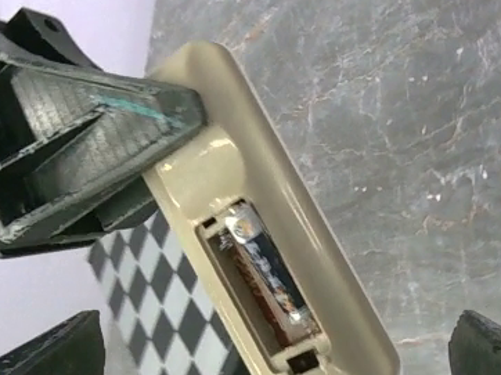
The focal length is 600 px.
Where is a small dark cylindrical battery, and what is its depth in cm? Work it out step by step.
Pixel: (244, 224)
Endpoints: (233, 207), (305, 322)
Size in the image = sqrt((305 - 233)^2 + (322 - 207)^2) = 136 px
Real size ≈ 4.3 cm
Distance from the camera = focal length * real size / size in the image = 600 * 4.3 / 136 = 19.0 cm
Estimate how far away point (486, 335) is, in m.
0.125
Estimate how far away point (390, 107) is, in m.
0.377
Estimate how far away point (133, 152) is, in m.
0.194
